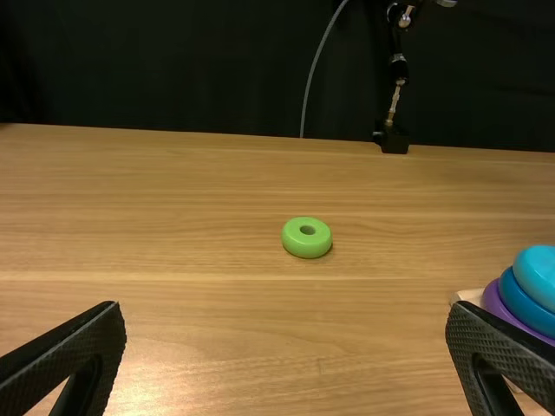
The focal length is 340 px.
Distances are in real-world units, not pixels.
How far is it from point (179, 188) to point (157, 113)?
0.278m

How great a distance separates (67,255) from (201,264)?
4.99 inches

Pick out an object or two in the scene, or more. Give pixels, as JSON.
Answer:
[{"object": "dark blue ring", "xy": [520, 305]}]

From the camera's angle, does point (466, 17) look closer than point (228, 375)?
No

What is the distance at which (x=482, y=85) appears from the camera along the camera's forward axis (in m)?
0.673

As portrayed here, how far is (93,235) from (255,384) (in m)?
0.228

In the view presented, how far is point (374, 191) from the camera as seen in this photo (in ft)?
1.549

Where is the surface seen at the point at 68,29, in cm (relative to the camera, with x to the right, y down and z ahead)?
(-35.4, -29.7, 56.2)

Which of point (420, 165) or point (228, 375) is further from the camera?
point (420, 165)

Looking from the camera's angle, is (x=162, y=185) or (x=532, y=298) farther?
(x=162, y=185)

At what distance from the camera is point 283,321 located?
0.277 metres

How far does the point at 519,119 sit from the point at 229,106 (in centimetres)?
60.9

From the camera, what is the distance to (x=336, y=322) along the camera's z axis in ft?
0.917

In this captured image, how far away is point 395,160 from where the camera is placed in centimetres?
57.0

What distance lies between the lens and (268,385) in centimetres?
23.0

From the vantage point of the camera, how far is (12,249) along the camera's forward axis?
318mm

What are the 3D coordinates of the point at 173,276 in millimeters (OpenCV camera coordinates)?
(-96, 64, 306)

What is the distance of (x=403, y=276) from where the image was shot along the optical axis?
0.334 m
